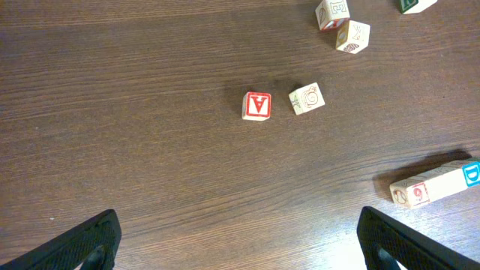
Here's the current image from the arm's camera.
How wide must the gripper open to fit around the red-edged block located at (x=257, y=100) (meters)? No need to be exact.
0.03 meters, roughly.
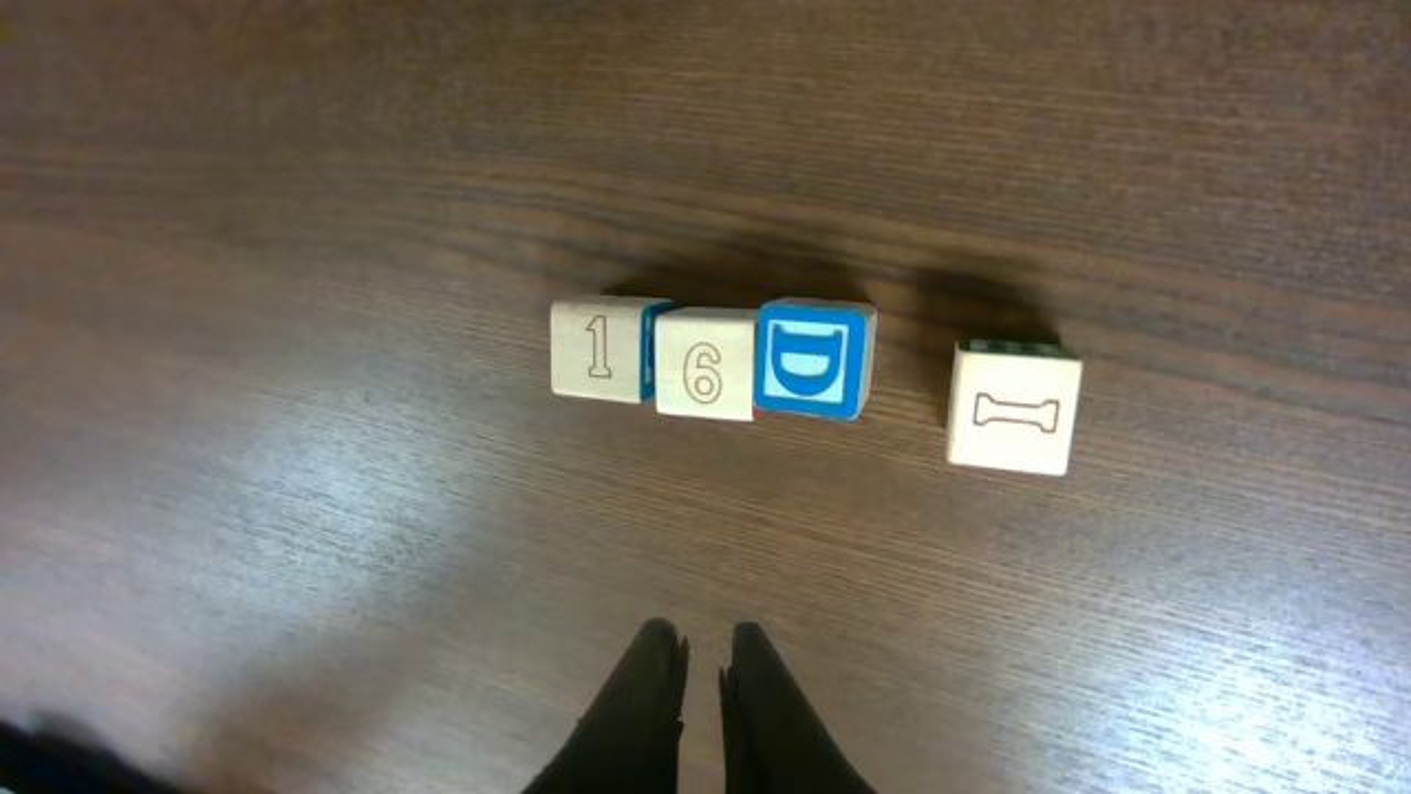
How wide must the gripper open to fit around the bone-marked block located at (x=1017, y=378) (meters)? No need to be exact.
0.03 meters, roughly.
